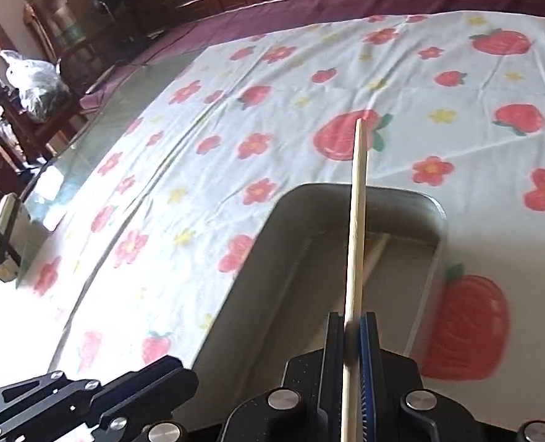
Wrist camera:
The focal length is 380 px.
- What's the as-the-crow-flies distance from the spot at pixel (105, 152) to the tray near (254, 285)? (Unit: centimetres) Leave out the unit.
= 52.0
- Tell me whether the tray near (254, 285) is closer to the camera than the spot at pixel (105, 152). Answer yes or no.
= Yes.
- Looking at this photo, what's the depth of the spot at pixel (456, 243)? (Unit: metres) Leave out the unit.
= 0.249
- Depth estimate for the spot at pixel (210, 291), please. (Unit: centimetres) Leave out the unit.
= 32.4
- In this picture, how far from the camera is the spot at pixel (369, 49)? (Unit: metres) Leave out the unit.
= 0.479
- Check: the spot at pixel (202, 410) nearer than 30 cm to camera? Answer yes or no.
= Yes.
